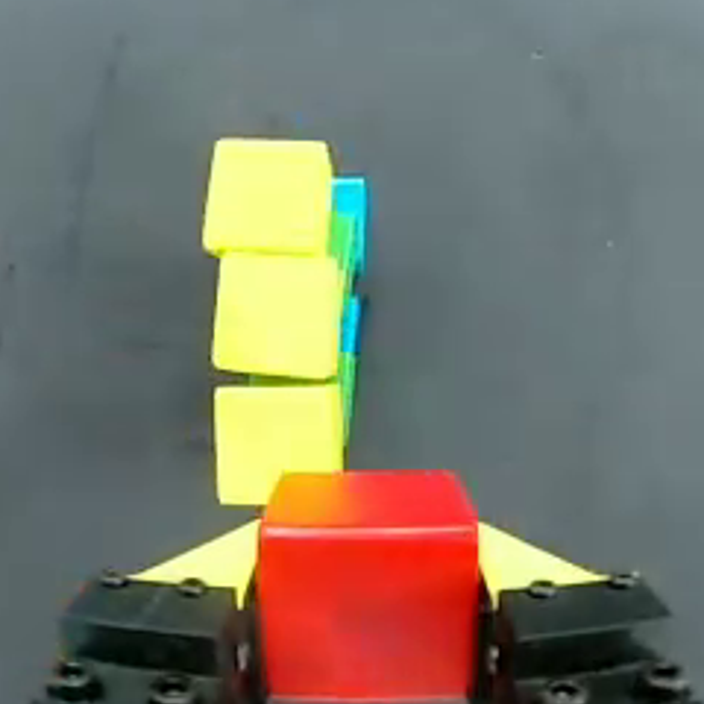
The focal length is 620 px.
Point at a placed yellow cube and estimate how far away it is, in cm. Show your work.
Location: (283, 303)
Edges: (273, 377), (282, 257)
Span in pixels = sqrt((282 - 273)^2 + (377 - 257)^2) = 120 px
True span: about 3.1 cm
Depth = focal length * true span / span in pixels = 620 * 3.1 / 120 = 16.0 cm
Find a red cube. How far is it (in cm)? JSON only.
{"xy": [368, 552], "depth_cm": 8.2}
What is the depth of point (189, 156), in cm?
25.4
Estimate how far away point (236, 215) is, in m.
0.16
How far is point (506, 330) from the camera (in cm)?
24.2
